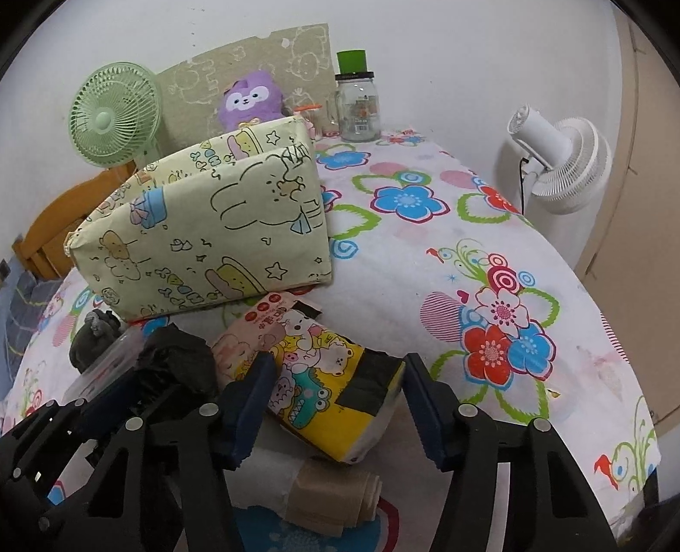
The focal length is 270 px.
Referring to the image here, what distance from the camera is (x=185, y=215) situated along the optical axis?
127 millimetres

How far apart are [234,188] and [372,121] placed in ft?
1.331

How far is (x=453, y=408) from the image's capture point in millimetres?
73

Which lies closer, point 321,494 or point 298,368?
point 321,494

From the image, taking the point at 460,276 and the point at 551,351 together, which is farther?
the point at 460,276

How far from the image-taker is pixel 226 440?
61mm

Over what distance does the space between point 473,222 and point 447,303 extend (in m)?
0.109

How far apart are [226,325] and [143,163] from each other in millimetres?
672

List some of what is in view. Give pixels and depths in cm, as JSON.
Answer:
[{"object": "tissue pack", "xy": [336, 383], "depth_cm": 10.5}]

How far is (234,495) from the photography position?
8.8 cm

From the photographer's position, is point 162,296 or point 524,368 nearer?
point 524,368

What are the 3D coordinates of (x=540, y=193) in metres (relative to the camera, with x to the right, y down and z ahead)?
(0.486, -0.208, 0.490)

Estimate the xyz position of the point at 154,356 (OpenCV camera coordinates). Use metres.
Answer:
(-0.097, 0.040, 0.109)

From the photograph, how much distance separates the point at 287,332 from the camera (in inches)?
5.14

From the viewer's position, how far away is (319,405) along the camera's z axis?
0.100 metres

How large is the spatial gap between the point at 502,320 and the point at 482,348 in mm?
28

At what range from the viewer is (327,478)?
0.283 ft

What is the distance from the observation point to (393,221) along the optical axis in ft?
0.780
